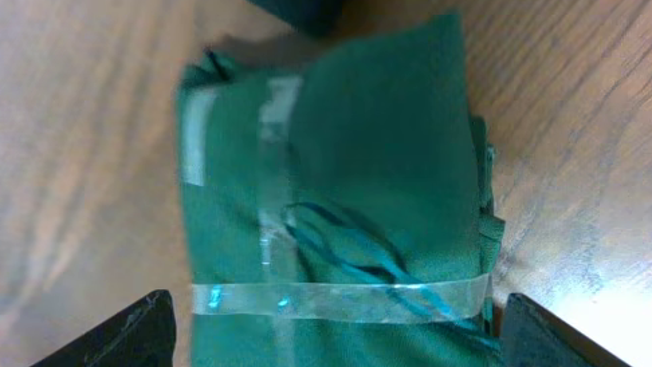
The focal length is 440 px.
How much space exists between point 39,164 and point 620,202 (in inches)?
11.41

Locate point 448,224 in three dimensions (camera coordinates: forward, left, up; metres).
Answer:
(0.135, -0.038, -0.013)

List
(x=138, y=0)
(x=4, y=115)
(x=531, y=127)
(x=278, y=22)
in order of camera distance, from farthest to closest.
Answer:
(x=4, y=115)
(x=138, y=0)
(x=278, y=22)
(x=531, y=127)

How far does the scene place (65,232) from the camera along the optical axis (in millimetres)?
252

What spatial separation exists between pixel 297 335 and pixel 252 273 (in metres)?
0.028

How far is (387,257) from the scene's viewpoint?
14.2 cm

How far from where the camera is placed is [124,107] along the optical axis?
0.227m

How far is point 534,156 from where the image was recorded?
15.6 centimetres

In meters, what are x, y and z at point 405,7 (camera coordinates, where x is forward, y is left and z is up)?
(0.167, -0.031, 0.069)

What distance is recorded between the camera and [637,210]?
0.478 ft

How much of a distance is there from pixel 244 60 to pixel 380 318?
4.95 inches

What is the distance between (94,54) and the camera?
23.1 centimetres

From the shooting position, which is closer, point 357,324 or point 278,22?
point 357,324

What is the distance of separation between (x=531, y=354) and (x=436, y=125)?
7.0 cm

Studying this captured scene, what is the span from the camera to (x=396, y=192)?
0.136 m

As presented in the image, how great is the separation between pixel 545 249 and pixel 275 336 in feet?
0.345

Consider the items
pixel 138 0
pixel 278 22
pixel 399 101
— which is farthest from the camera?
pixel 138 0

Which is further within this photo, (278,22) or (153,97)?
(153,97)

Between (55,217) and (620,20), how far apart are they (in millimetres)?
289

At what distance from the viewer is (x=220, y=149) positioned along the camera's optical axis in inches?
6.34

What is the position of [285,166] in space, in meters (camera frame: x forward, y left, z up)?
(0.149, 0.014, 0.006)

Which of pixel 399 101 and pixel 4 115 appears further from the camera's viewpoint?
pixel 4 115

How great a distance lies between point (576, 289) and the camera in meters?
0.156
